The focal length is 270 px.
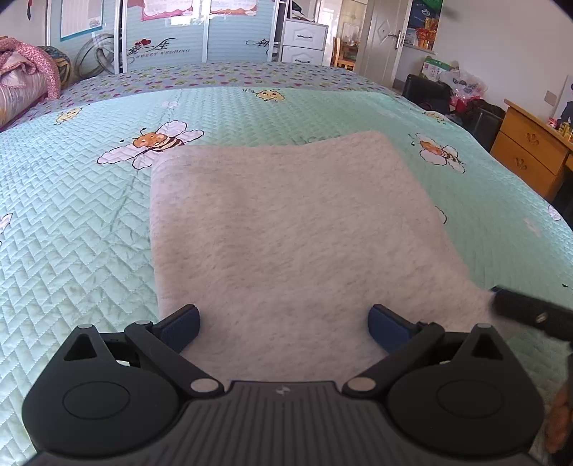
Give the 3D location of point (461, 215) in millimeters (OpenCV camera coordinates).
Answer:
(249, -38, 307)

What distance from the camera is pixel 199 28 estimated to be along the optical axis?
4.910 feet

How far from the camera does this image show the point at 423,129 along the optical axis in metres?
0.581

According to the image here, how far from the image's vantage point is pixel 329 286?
0.136 meters

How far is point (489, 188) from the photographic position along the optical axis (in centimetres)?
40.3

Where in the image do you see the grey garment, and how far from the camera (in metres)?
[286,233], 0.152 metres

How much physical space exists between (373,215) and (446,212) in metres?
0.212

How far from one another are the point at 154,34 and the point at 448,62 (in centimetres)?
237.6

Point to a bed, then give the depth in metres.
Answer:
(72, 233), 0.208 metres

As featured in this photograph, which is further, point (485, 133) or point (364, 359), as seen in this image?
point (485, 133)

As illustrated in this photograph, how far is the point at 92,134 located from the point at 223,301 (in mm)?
472

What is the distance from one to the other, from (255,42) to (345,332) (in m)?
2.329

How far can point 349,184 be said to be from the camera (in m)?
0.186

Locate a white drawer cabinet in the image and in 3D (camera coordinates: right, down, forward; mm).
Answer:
[303, 41], at (187, -1679, 1756)

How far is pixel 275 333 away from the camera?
0.392 ft

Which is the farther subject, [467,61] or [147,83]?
[467,61]

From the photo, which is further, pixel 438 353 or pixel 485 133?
pixel 485 133

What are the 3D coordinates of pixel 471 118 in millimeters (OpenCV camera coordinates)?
(1011, -657, 1030)

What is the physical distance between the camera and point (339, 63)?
3.754 m

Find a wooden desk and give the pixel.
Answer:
(529,151)

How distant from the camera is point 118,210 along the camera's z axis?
0.789ft
